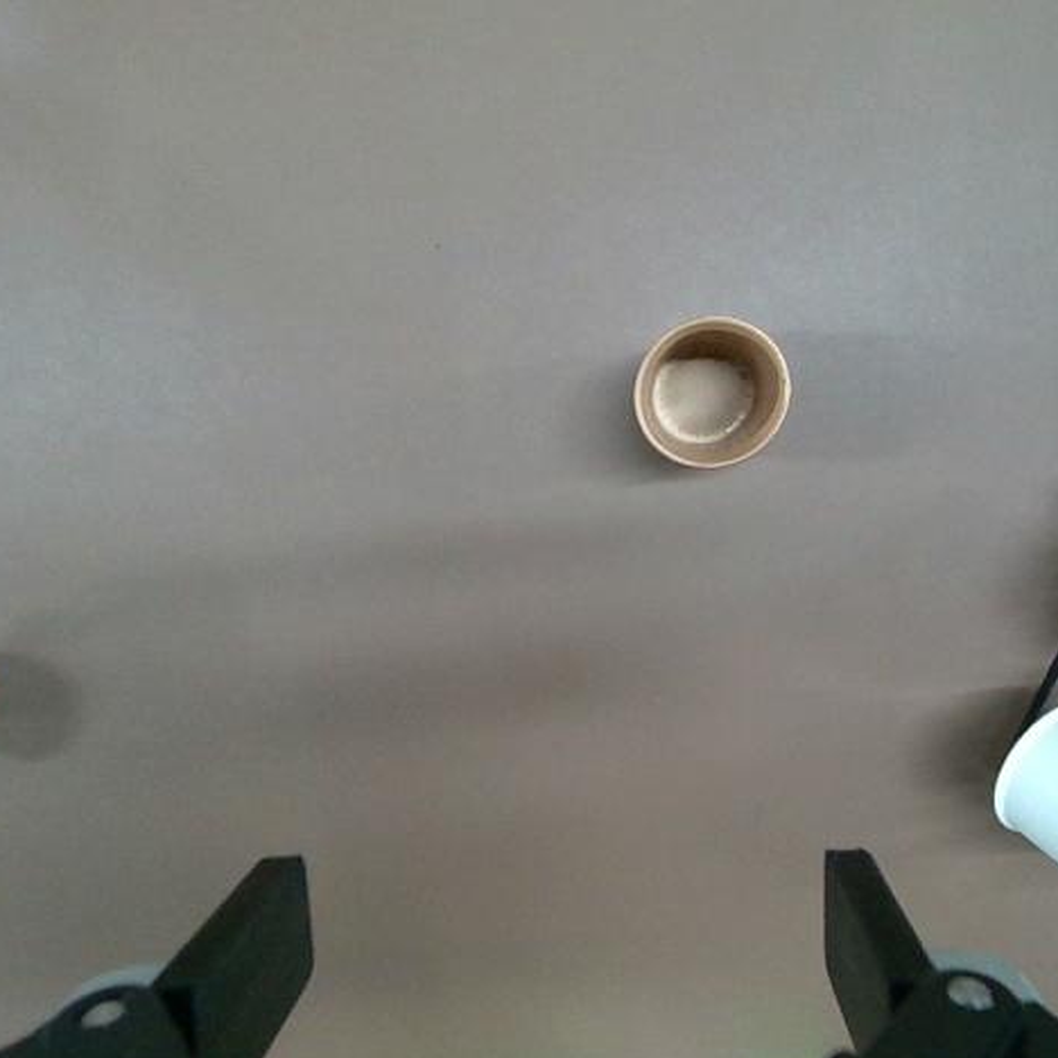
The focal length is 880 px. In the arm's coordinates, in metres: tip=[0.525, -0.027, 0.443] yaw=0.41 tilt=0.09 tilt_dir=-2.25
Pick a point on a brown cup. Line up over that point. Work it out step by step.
Brown cup: pixel (710, 389)
Where the gripper would land: (658, 531)
Offset right in the image ≈ 0.036 m
Offset up in the image ≈ 0.095 m
Image right, in the arm's axes = (cos(yaw), sin(yaw)) = (cos(0.41), sin(0.41)) = (0.917, 0.399)
Image up, in the arm's axes = (-sin(yaw), cos(yaw)) = (-0.399, 0.917)
Move = offset right × image right + offset up × image up = 0.036 × (0.917, 0.399) + 0.095 × (-0.399, 0.917) = (-0.005, 0.101) m
New position = tip + move = (0.525, -0.027) + (-0.005, 0.101) = (0.520, 0.074) m
Distance to move = √((-0.005)² + 0.101²) = 0.101 m
Lined up before the move (within 0.02 m)? 0.101 ≥ 0.02, so no
